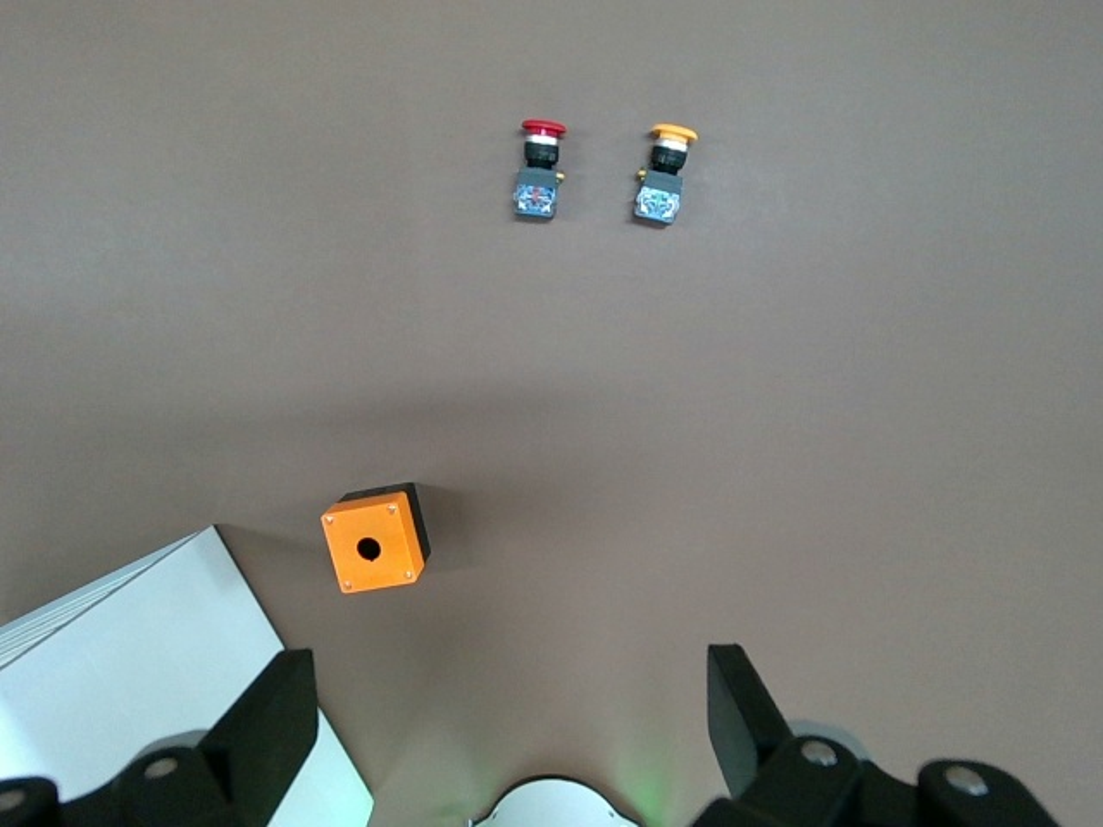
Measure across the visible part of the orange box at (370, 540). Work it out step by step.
True size ≈ 8.6 cm
Opposite edges: (330, 550), (424, 528)
Size in the image = sqrt((424 - 330)^2 + (550 - 528)^2) = 97 px
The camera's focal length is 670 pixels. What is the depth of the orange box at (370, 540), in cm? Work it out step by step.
Depth = focal length * true size / size in the image = 670 * 8.6 / 97 = 59.4 cm
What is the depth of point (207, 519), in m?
0.66
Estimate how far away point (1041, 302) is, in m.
0.59
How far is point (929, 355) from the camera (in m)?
0.61
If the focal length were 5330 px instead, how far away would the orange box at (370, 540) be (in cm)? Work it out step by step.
Depth = focal length * true size / size in the image = 5330 * 8.6 / 97 = 472.6 cm
